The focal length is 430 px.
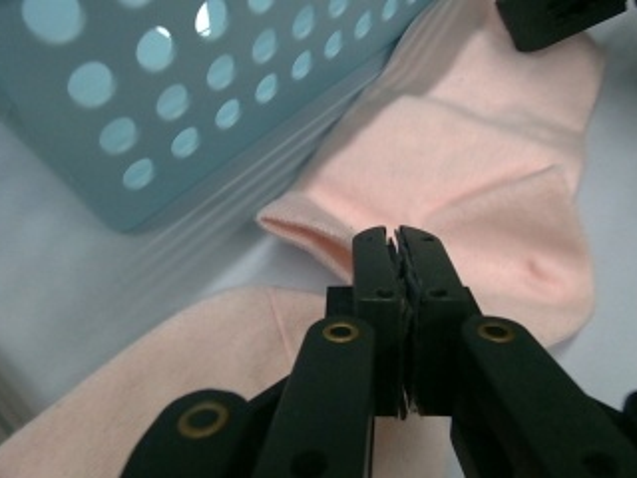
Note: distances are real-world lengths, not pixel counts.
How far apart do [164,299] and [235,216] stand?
32mm

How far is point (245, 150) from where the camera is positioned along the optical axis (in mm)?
146

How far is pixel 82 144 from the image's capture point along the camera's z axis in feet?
0.308

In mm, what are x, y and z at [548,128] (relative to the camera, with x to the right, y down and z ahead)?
(85, -41, 153)

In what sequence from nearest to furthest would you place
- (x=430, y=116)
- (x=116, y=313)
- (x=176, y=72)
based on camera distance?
(x=176, y=72) < (x=116, y=313) < (x=430, y=116)

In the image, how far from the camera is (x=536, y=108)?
0.158 m

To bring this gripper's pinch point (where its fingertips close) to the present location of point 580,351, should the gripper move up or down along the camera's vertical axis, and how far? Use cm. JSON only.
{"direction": "down", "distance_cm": 2.5}

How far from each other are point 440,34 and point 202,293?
134 mm

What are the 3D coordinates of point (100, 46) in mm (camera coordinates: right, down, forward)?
(-40, -35, 82)

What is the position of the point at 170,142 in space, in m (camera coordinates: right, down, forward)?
(-0.038, -0.025, 0.114)

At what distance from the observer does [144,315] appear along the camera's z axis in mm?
119

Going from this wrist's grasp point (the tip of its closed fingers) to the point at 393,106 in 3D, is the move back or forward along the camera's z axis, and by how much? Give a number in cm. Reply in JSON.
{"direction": "forward", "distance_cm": 3.4}

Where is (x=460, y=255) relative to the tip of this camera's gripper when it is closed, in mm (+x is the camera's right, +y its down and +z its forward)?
(22, -2, 8)

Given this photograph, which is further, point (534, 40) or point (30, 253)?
point (534, 40)

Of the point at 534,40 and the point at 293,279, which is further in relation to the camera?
the point at 534,40

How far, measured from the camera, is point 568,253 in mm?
117

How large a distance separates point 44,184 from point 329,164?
0.088 meters

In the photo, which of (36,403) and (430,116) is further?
(430,116)

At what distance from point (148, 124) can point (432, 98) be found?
9.7cm

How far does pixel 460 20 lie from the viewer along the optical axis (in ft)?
0.557

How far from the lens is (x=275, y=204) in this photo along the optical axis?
12.1 centimetres

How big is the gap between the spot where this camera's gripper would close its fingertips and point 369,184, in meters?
0.029

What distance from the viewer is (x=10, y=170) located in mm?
139

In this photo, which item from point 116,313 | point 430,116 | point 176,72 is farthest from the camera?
point 430,116

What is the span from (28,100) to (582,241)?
0.437ft

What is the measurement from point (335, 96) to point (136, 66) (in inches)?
3.28

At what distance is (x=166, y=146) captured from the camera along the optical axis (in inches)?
4.47
